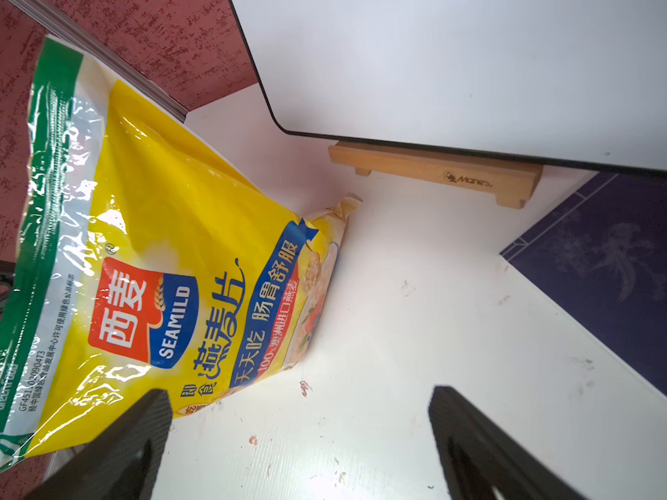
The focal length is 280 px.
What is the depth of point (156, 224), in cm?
18.2
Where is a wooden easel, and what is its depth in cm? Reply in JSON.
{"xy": [510, 179], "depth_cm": 20.5}
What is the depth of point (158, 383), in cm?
20.3
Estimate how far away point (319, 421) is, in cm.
29.4
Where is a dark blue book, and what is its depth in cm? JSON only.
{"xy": [610, 254], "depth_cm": 19.8}
